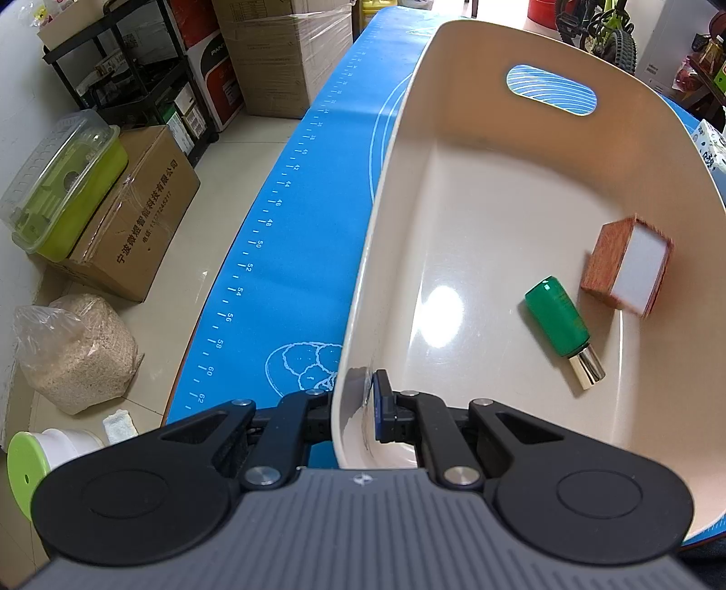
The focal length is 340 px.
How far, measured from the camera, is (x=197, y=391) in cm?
19.5

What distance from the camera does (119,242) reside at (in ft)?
1.901

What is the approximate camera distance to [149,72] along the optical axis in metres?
0.625

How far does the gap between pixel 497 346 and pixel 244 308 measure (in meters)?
0.165

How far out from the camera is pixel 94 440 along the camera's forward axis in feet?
1.860

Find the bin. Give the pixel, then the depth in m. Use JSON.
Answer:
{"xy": [453, 41], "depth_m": 0.183}

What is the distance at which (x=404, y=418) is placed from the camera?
9.7cm

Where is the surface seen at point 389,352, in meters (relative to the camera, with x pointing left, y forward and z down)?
(-0.014, 0.193, 0.031)

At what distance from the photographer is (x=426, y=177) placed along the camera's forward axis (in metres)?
0.240

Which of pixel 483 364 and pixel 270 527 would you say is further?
pixel 483 364

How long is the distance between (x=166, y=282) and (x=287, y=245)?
2.122 ft

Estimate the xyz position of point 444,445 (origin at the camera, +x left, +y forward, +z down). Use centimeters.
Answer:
(-1.8, 6.9, 3.3)

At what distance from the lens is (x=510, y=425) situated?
8.1cm

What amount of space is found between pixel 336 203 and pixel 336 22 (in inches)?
35.58

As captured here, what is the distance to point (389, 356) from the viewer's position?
193 mm

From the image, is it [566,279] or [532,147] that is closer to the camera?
[566,279]

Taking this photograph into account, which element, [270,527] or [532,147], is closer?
[270,527]

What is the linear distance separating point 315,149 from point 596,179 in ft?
0.824
